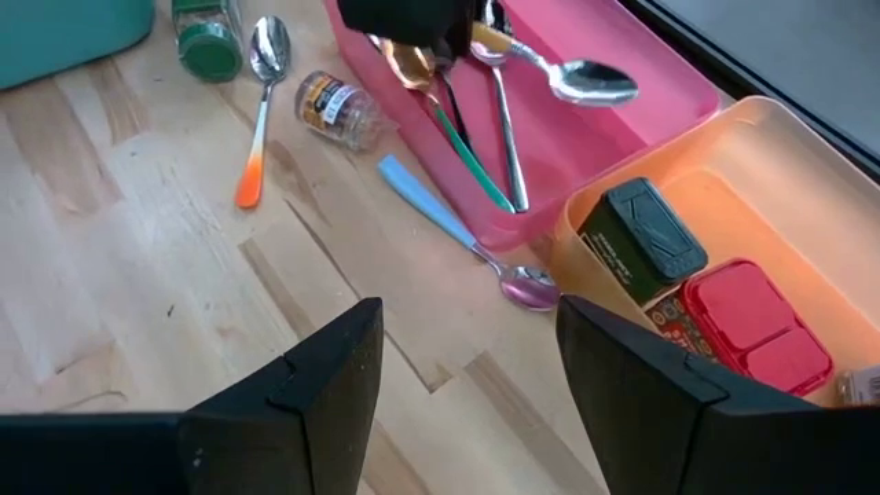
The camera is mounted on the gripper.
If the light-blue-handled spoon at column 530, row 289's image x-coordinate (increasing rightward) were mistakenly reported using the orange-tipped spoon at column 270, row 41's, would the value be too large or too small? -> too small
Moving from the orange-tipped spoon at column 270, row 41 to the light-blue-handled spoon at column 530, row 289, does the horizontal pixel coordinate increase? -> yes
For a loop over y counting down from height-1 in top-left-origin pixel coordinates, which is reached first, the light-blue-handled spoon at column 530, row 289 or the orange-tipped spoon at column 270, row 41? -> the light-blue-handled spoon
